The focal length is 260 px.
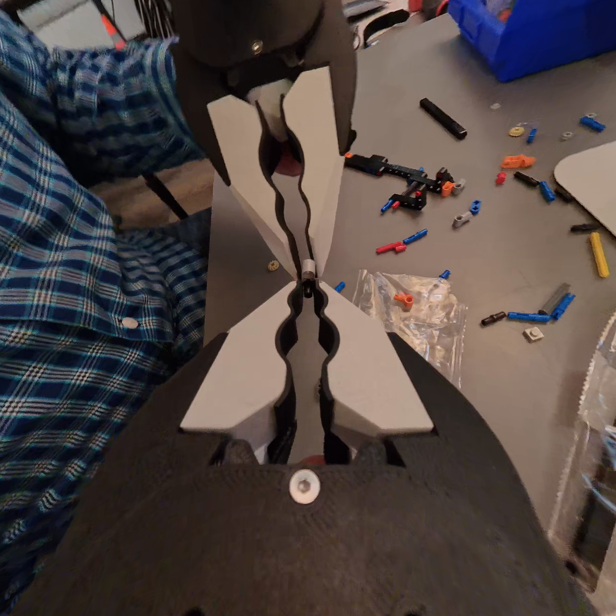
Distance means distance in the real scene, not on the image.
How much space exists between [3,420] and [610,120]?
529 mm

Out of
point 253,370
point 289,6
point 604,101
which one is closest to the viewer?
point 253,370

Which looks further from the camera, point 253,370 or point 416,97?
point 416,97

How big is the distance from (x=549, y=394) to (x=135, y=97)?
0.38m

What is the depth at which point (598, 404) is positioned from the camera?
0.15 metres

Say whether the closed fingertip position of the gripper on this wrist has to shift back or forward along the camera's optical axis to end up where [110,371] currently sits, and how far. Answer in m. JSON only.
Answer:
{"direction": "forward", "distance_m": 0.027}

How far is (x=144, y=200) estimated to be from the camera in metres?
1.93

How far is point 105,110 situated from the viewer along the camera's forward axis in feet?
0.75

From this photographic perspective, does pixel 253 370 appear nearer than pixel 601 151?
Yes

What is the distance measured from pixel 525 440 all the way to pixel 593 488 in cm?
3.2

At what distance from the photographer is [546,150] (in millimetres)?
257

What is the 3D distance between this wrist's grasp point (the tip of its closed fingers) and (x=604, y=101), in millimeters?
380

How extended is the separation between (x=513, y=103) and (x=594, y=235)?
21.0 centimetres

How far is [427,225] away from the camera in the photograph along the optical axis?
254 millimetres

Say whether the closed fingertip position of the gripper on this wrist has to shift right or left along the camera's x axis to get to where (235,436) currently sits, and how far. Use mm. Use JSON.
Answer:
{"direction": "left", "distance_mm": 18}

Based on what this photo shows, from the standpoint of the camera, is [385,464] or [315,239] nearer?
[385,464]

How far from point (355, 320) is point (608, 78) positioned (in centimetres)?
43.5

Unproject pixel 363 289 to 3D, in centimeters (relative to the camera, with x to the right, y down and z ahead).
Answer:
(5.1, -1.6, 23.3)

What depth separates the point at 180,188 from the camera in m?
1.87

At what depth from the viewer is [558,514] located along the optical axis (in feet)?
0.45

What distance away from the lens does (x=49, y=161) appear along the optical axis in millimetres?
188

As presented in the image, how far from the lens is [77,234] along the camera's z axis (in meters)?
0.19

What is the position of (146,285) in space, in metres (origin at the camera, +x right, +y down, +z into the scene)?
(-0.139, -0.019, 0.222)

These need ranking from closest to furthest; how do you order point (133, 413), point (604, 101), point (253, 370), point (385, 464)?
1. point (385, 464)
2. point (253, 370)
3. point (133, 413)
4. point (604, 101)

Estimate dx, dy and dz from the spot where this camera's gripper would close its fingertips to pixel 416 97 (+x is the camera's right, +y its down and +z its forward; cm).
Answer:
(15.3, -28.2, 21.1)

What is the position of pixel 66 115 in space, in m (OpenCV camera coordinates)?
(-0.219, -0.174, 0.234)

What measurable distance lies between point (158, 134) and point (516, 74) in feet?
1.37
